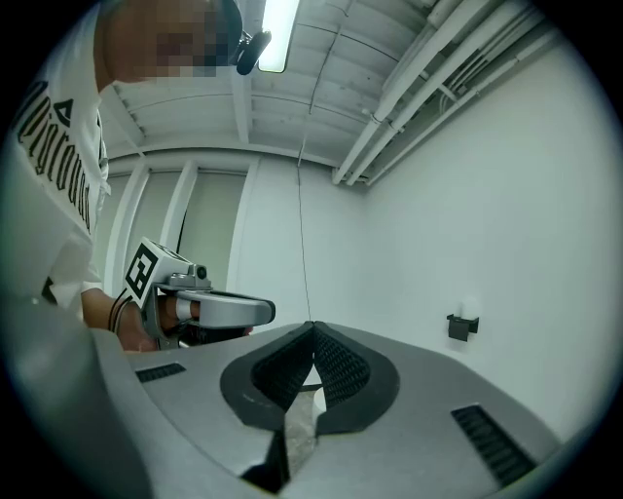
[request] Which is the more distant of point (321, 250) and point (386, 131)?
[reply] Point (321, 250)
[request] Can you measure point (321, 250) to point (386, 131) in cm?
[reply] 140 cm
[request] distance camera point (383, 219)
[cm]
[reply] 163 cm
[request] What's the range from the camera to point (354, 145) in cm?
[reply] 125 cm
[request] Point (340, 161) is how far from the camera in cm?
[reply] 172 cm
